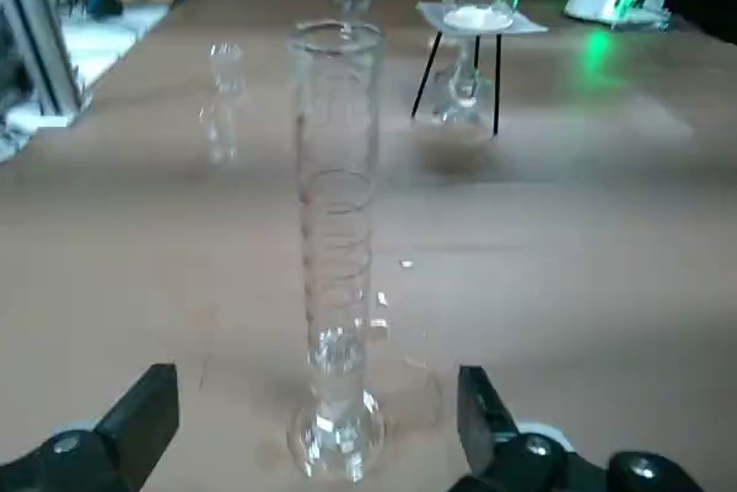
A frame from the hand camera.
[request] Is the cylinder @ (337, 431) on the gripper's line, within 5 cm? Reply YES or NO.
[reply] NO
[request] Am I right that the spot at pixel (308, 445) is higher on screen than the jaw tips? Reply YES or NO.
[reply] NO.
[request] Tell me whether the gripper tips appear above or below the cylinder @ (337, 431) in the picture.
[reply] The gripper tips appear above the cylinder @ (337, 431) in the picture.
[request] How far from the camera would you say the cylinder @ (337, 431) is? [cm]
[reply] The camera is 28.9 cm from the cylinder @ (337, 431).
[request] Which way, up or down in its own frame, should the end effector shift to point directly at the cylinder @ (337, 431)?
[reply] For pointing at the cylinder @ (337, 431), the required vertical shift in the gripper's frame is down.
